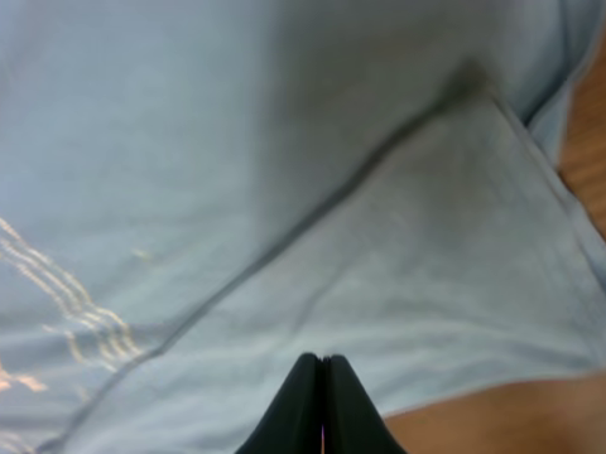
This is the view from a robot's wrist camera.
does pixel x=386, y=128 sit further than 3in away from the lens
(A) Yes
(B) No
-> A
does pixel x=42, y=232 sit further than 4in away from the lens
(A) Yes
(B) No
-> A
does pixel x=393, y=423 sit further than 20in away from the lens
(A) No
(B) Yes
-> A
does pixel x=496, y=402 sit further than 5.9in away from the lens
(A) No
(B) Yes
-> B
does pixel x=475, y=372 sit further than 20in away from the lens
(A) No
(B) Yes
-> A
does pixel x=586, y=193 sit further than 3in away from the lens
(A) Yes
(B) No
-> A
